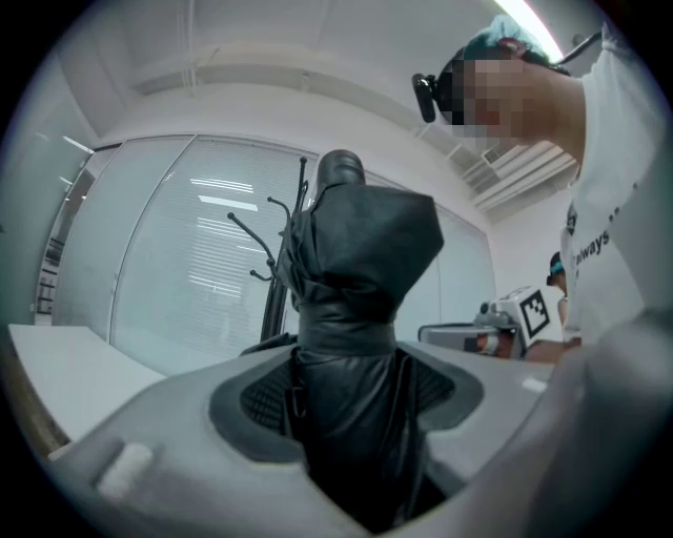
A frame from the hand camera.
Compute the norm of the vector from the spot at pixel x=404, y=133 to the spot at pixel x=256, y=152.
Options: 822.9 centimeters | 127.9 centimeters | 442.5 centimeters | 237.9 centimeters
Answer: 237.9 centimeters
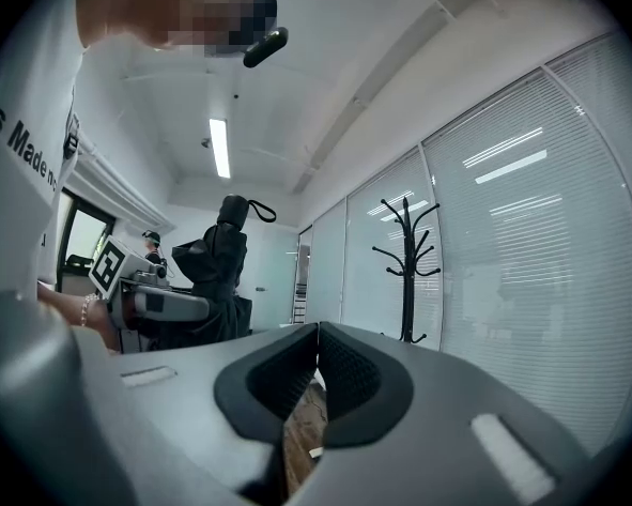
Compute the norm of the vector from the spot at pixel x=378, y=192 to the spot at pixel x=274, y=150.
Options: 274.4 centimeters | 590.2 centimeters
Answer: 274.4 centimeters
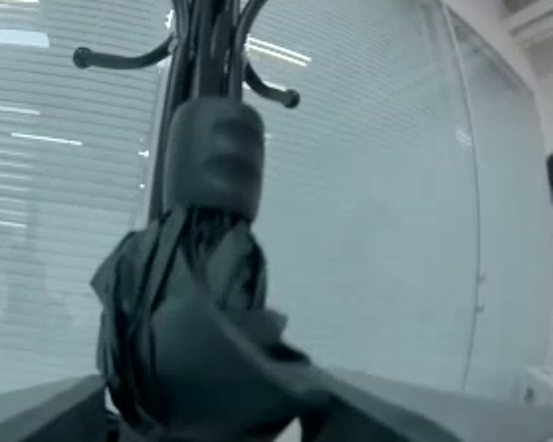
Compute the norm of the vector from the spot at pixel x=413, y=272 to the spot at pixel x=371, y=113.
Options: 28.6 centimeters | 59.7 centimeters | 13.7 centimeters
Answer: 59.7 centimeters
